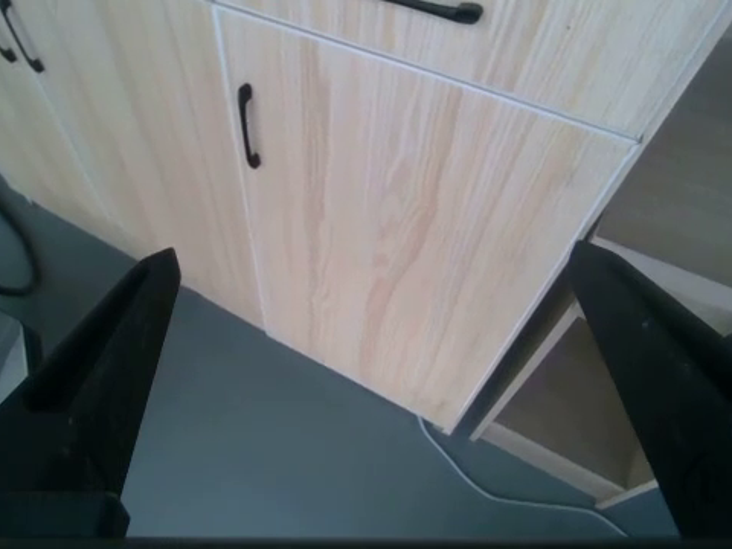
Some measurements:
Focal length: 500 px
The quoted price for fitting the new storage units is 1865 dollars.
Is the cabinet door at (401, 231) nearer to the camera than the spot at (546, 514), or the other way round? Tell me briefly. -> Looks like the cabinet door at (401, 231).
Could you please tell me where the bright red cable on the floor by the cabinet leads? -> The cable on the floor by the cabinet is white rather than red, and it runs off towards the lower right.
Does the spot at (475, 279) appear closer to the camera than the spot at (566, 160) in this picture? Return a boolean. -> false
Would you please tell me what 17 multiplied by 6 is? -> 102
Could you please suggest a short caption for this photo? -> Wood-grain cabinets above a plain floor
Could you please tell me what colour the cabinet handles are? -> Black
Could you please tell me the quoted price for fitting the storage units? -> 1865 dollars
